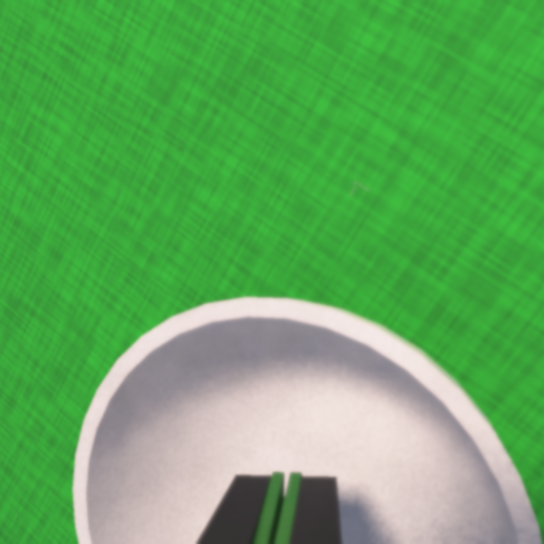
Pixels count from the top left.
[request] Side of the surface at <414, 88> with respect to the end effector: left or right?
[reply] right
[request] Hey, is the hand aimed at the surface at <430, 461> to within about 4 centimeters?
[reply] yes
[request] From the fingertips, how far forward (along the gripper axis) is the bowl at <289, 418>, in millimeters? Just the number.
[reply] 22
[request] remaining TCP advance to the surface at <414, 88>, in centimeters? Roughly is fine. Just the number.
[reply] 2
